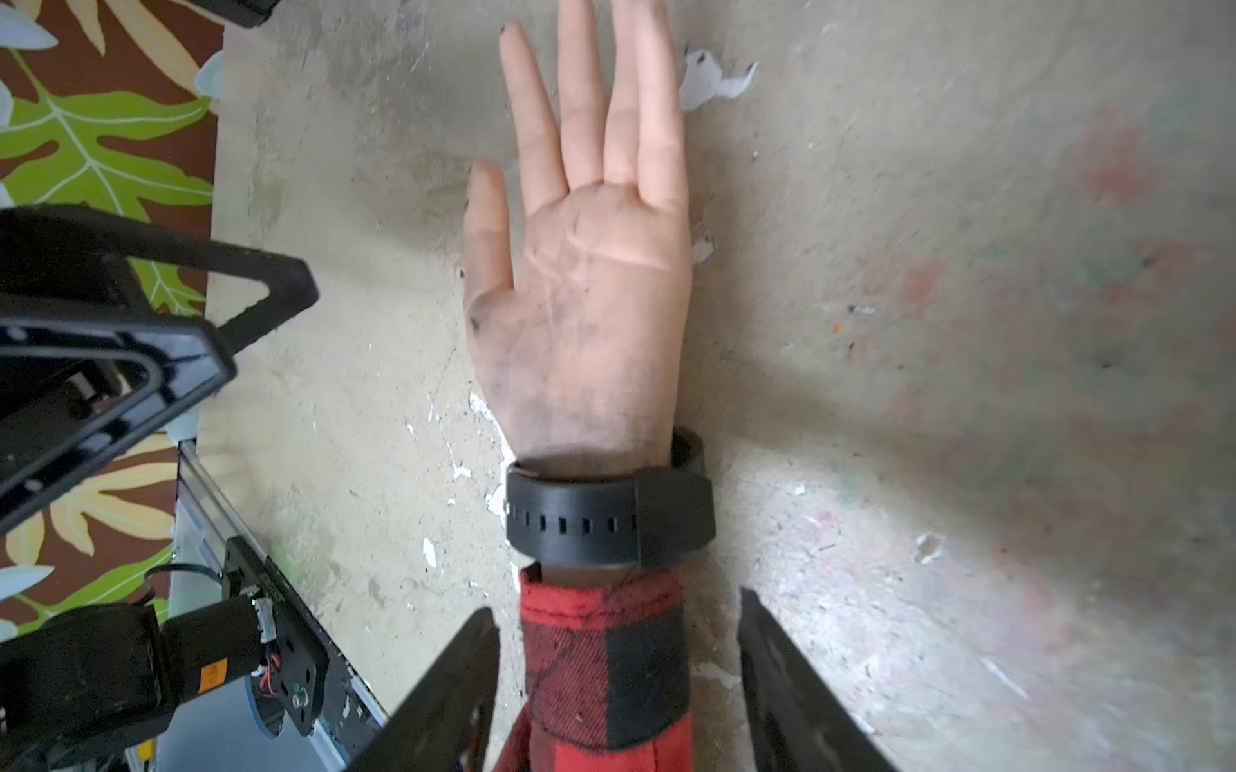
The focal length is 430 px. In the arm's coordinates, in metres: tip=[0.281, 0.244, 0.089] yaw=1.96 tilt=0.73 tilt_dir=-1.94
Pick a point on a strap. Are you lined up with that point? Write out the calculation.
Strap: at (603, 522)
Spot straight below the gripper: (736, 531)
Offset right in the image ≈ -0.016 m
Offset up in the image ≈ 0.015 m
Image right, in the arm's axes = (cos(yaw), sin(yaw)) = (cos(1.96), sin(1.96)) = (-0.379, 0.925)
Image up, in the arm's axes = (-sin(yaw), cos(yaw)) = (-0.925, -0.379)
Move = offset right × image right + offset up × image up = -0.016 × (-0.379, 0.925) + 0.015 × (-0.925, -0.379) = (-0.008, -0.020) m
Target = tip + move = (0.281, 0.244) + (-0.008, -0.020) = (0.273, 0.224) m
Length of the move = √((-0.008)² + (-0.020)²) = 0.022 m
Lined up (within 0.02 m)? 0.022 ≥ 0.02, so no
